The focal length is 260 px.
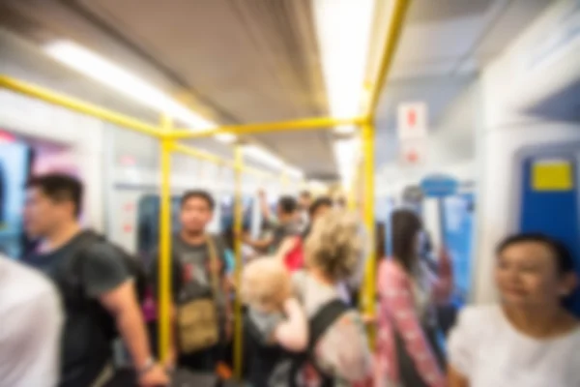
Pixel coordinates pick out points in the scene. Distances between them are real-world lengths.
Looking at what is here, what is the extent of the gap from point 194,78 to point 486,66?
1.90 m

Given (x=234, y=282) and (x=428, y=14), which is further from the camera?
(x=234, y=282)

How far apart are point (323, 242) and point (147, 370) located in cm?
123

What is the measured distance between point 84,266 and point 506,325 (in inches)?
65.1

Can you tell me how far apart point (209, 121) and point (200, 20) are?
1572mm

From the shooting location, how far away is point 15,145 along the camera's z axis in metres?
1.48

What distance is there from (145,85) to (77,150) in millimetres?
756

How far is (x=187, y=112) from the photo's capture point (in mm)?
2348

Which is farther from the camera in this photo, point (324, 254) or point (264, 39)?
point (264, 39)

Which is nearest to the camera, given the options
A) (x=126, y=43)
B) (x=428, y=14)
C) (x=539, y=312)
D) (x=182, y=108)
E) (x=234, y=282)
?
(x=539, y=312)

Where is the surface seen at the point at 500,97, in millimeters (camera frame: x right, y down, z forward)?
(503, -230, 634)

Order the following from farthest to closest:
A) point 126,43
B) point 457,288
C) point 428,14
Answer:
point 126,43, point 428,14, point 457,288

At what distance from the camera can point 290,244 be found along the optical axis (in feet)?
6.69

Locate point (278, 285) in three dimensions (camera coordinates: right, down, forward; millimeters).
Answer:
(-47, 386, 1108)

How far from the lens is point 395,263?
1501mm

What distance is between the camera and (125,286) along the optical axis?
1.37 meters

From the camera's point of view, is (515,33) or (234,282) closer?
(515,33)

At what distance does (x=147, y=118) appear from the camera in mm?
2924

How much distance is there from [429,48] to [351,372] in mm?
1588

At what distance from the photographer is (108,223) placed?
229 centimetres

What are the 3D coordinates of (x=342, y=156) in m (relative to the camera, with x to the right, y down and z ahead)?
(1.08, -0.76, 5.43)

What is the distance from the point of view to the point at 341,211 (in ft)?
4.37

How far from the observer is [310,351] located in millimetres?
1047
